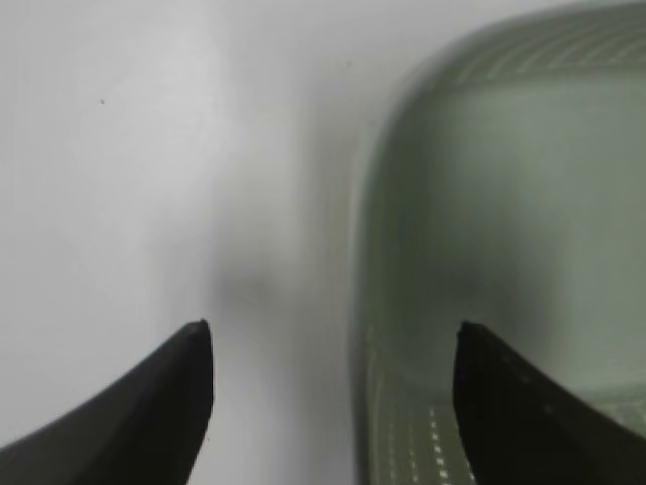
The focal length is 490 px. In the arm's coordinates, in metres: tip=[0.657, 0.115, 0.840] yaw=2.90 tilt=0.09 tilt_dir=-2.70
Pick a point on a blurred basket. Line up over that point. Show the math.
Blurred basket: at (504, 253)
Where the gripper would land: (319, 261)
Error right in the picture ≈ 0.066 m
Error up in the picture ≈ 0.006 m
Picture right, in the arm's axes = (cos(yaw), sin(yaw)) = (cos(2.90), sin(2.90)) = (-0.971, 0.239)
Picture up, in the arm's axes = (-sin(yaw), cos(yaw)) = (-0.239, -0.971)
Move = error right × picture right + error up × picture up = 0.066 × (-0.971, 0.239) + 0.006 × (-0.239, -0.971) = (-0.066, 0.010) m
Goal = tip + move = (0.657, 0.115) + (-0.066, 0.010) = (0.591, 0.125) m
Length of the move = √((-0.066)² + 0.010²) = 0.067 m
Lined up before moving (within 0.02 m)? 0.067 ≥ 0.02, so no
